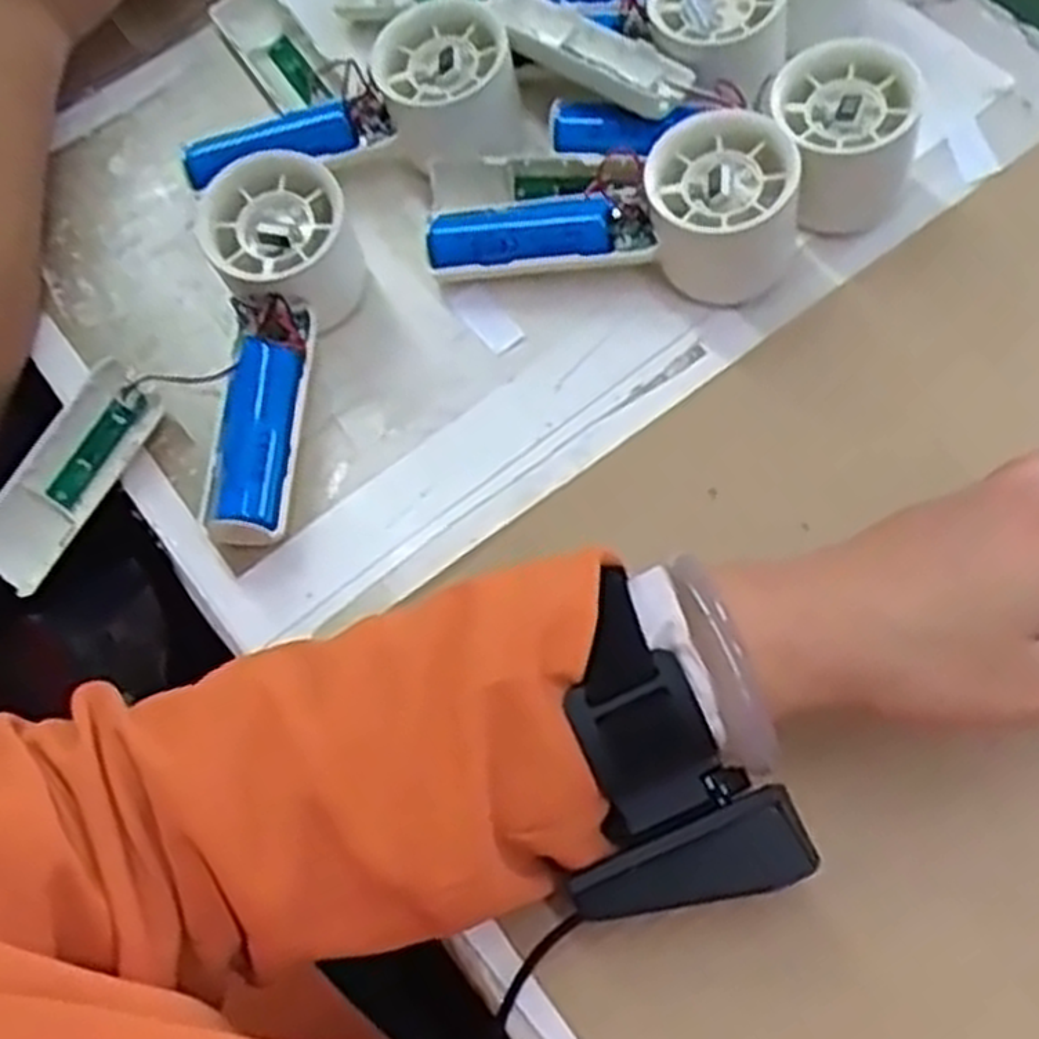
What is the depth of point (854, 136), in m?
0.421
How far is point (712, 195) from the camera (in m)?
0.415
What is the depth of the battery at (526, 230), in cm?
45.4
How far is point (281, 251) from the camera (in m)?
0.423
